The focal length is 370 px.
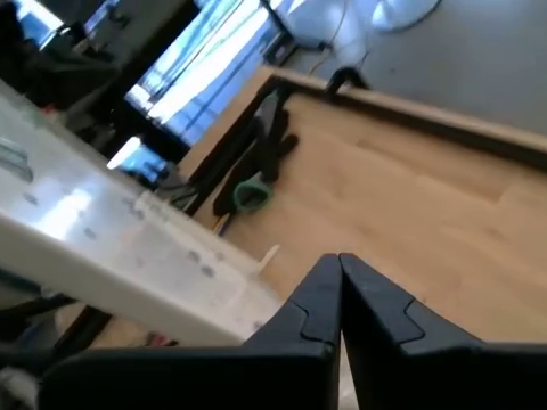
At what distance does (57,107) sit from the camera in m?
0.426

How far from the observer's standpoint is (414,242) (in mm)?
443

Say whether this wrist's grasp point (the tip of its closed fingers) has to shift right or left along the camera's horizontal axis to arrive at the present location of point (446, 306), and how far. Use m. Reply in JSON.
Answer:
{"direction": "right", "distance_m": 0.168}

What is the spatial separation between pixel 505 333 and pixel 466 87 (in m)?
1.461

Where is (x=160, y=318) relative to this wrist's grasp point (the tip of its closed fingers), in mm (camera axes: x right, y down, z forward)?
(-54, 15, 5)

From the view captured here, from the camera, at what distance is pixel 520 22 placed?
4.943 feet

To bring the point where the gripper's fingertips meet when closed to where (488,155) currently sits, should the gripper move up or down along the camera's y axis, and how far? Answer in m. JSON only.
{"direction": "up", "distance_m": 0.081}

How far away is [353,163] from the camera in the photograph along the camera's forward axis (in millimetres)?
566

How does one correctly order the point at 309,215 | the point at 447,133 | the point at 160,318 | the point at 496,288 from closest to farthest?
the point at 160,318 < the point at 496,288 < the point at 447,133 < the point at 309,215

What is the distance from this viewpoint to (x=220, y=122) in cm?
88.7

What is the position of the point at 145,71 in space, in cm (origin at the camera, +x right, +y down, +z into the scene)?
(-31.6, -33.3, 94.0)

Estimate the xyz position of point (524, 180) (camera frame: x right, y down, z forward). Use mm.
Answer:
(288, -28, 395)

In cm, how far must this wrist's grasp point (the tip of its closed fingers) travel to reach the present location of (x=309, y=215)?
46.4

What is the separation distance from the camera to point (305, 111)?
706 mm

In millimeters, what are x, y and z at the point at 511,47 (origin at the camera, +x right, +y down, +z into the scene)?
(1016, -677, 1476)

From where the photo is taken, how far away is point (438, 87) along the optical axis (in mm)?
1599

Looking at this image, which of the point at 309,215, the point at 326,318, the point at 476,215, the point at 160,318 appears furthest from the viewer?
the point at 309,215

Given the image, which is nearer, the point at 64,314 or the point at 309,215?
the point at 309,215

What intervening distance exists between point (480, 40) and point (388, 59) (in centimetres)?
45.0

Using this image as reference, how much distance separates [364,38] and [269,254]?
191.2cm

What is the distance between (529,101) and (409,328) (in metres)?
1.621

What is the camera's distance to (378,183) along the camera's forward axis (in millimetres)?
518

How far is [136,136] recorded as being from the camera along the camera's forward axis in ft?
3.323

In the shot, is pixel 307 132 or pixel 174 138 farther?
pixel 174 138

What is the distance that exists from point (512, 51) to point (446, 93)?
31.0 centimetres

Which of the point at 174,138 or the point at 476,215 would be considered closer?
the point at 476,215

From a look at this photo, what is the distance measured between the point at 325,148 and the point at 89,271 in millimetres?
553
